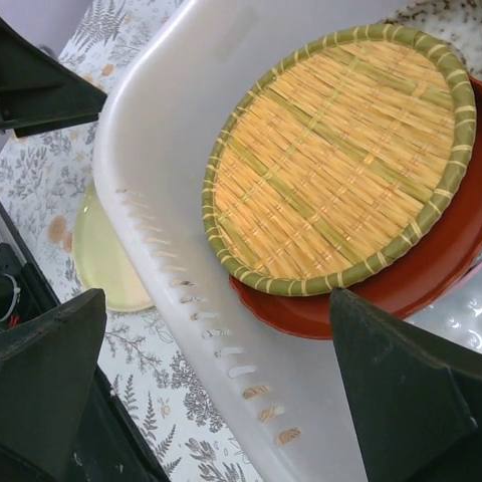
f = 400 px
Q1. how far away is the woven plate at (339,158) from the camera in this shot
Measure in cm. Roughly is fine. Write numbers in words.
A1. twenty-four centimetres

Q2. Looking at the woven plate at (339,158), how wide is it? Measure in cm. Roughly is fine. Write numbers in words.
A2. seventeen centimetres

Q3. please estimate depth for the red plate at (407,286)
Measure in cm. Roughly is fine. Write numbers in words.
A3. nineteen centimetres

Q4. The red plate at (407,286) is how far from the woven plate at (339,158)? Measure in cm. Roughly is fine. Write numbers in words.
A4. nine centimetres

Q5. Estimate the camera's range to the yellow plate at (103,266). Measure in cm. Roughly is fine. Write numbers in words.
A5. forty-six centimetres

